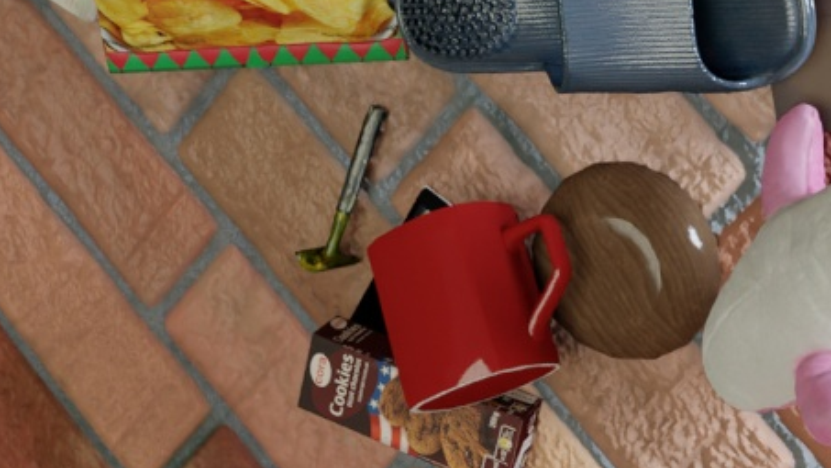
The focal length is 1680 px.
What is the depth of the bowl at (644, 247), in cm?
95.5
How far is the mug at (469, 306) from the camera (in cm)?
94.9
